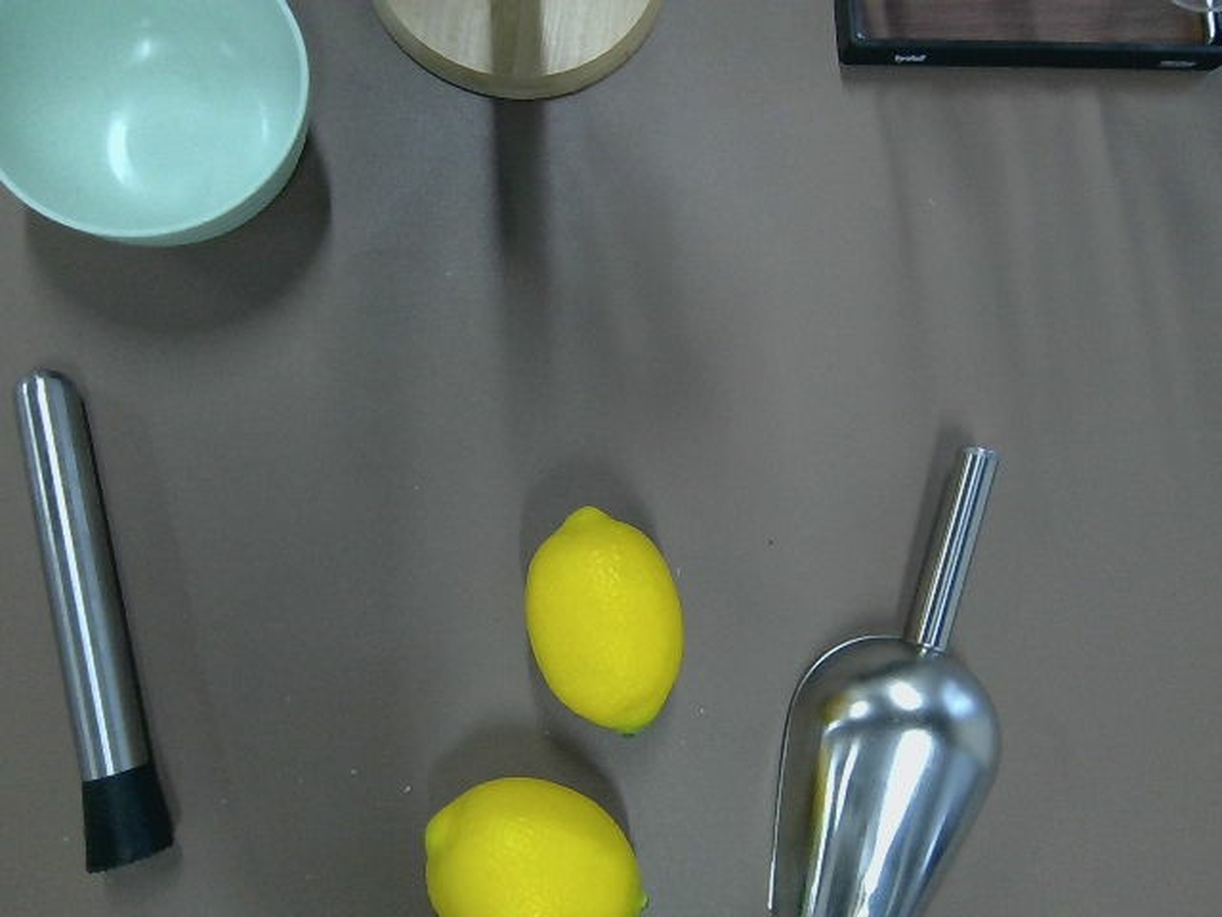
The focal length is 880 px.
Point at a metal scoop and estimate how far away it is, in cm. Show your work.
Position in the image: (888, 753)
Edge pixels: (805, 674), (984, 693)
Apparent size = √((984 - 805)² + (693 - 674)²) = 180 px
True size ≈ 7.8 cm
Distance from the camera = focal length × true size / apparent size = 880 × 7.8 / 180 = 38.1 cm
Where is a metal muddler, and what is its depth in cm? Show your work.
Position in the image: (121, 793)
Edge pixels: (57, 376), (130, 859)
Apparent size = √((130 - 57)² + (859 - 376)²) = 488 px
True size ≈ 20.1 cm
Distance from the camera = focal length × true size / apparent size = 880 × 20.1 / 488 = 36.2 cm
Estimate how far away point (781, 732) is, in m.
0.403
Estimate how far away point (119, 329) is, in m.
0.398
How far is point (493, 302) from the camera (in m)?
0.416
